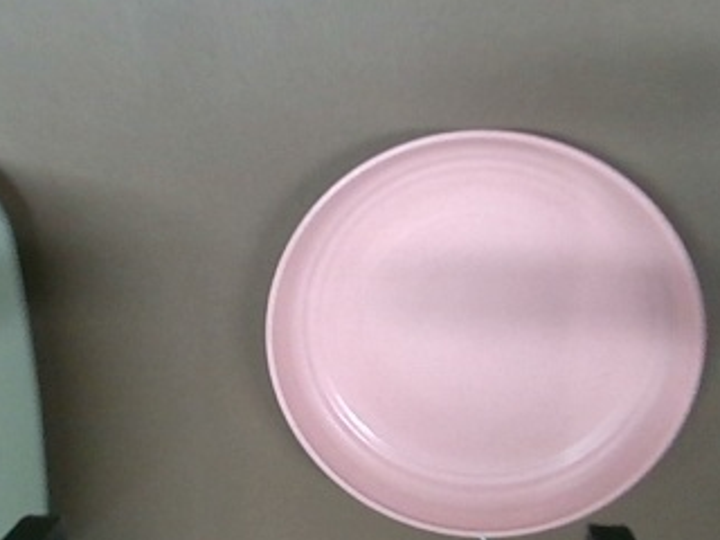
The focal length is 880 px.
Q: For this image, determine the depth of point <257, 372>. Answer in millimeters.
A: approx. 441 millimeters
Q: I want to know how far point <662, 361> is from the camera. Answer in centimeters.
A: approx. 40.4 centimeters
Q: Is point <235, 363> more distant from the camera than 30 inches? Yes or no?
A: no
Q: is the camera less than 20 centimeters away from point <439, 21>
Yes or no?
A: no
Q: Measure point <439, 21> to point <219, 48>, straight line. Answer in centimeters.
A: approx. 10.1 centimeters
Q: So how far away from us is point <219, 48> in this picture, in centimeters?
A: approx. 39.6 centimeters
